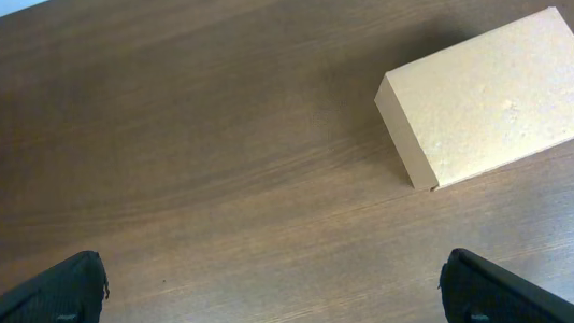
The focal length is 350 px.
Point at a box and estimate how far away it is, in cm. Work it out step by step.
Position in the image: (506, 95)
Edge pixels: (472, 39), (519, 158)
Size in the image = √((519 - 472)² + (158 - 39)²) = 128 px
True size ≈ 13.7 cm
Distance from the camera = focal length × true size / size in the image = 350 × 13.7 / 128 = 37.5 cm
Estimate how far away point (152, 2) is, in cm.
57.7
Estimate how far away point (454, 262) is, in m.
0.091
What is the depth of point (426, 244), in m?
0.440
